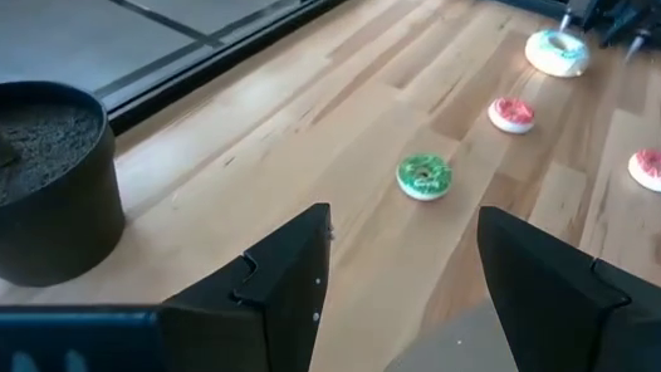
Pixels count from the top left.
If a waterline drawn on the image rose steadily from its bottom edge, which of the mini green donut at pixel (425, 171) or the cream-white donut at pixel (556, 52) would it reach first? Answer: The mini green donut
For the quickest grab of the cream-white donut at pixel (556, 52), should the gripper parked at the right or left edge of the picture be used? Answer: Right
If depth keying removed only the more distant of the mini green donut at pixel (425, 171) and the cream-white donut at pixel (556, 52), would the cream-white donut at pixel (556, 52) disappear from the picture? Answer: Yes
